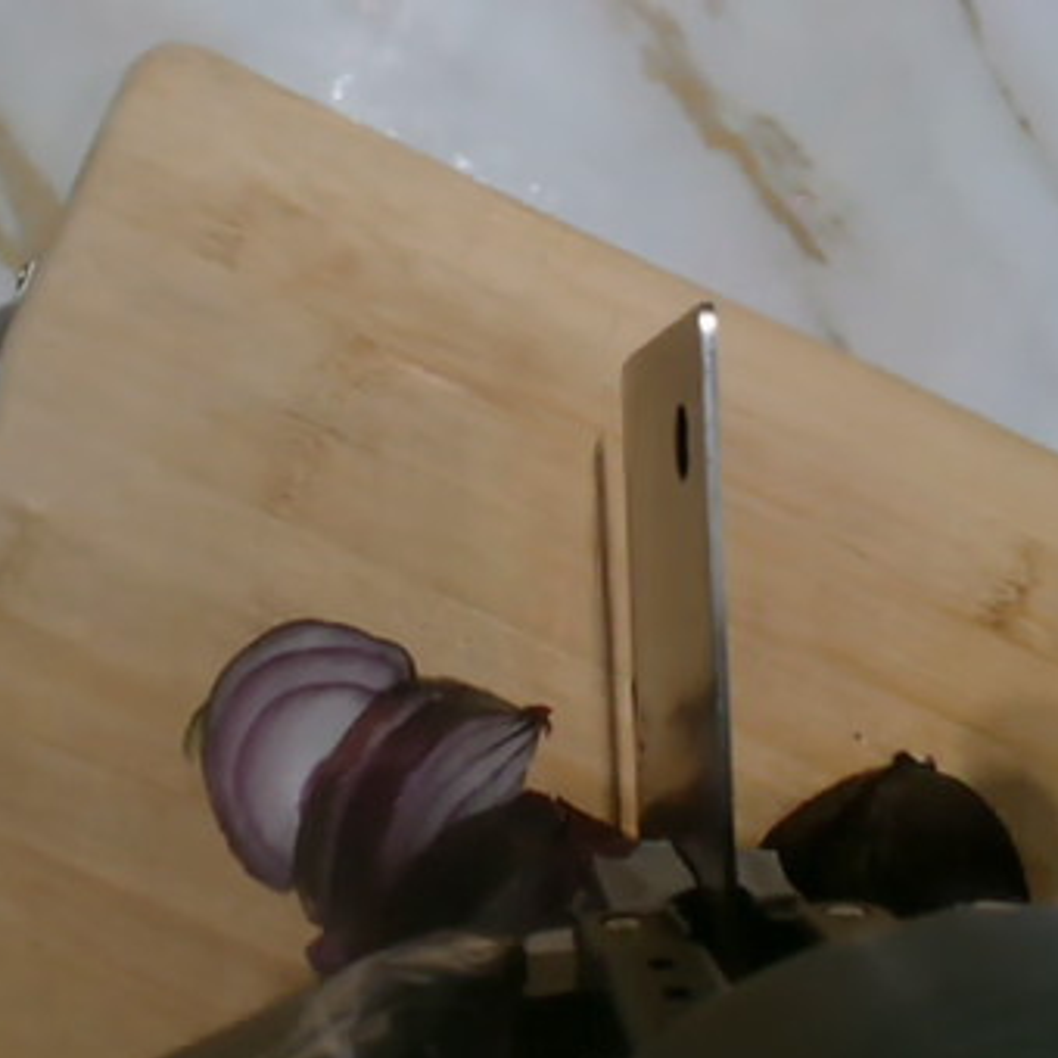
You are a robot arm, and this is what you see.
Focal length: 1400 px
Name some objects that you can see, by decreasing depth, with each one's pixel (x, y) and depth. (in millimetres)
1. sliced red onion: [281, 704]; 264 mm
2. dark red onion half: [907, 838]; 261 mm

